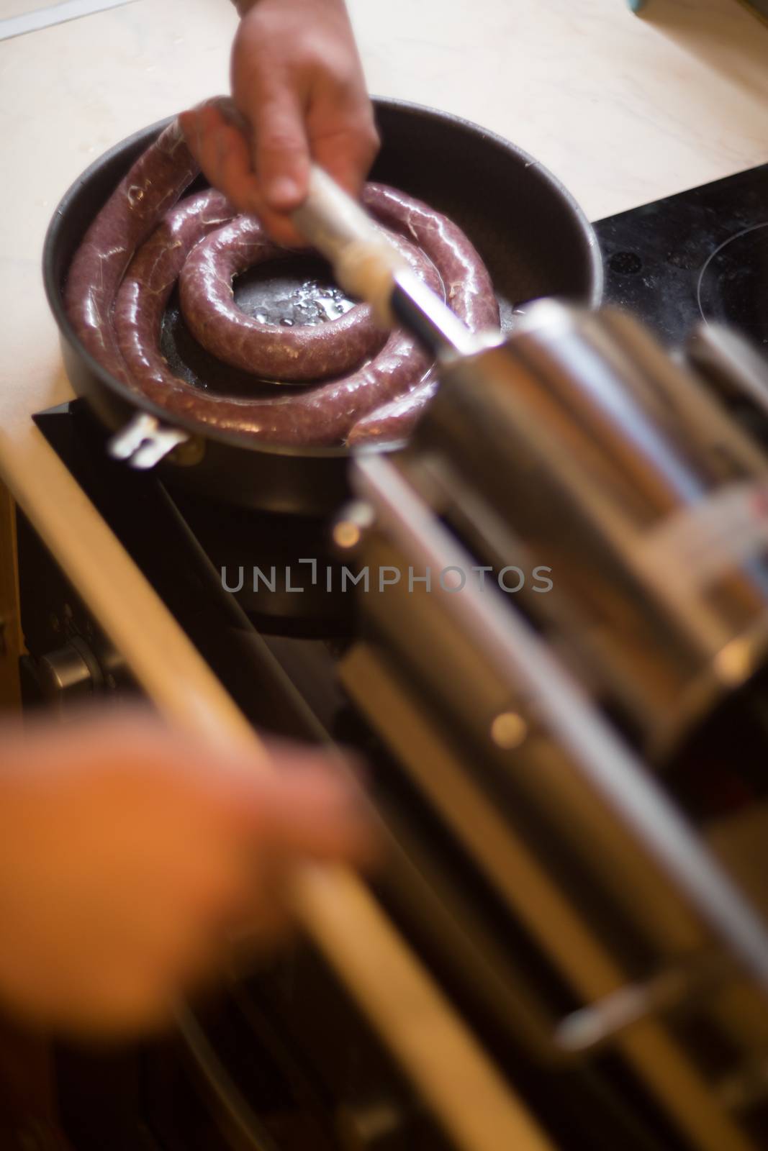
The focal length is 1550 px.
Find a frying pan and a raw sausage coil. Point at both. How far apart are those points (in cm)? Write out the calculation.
Frying pan: pixel (411, 164), depth ≈ 83.6 cm
Raw sausage coil: pixel (204, 273), depth ≈ 77.3 cm
Offset in the image plane ≈ 12.7 cm
Depth offset = 83.6 - 77.3 = 6.3 cm
Straight-line distance = sqrt(offset in the image plane^2 + depth offset^2) = sqrt(12.7^2 + 6.3^2) = 14.2 cm
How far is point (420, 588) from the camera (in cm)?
54.0
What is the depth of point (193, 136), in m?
0.758
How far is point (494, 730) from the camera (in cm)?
52.9
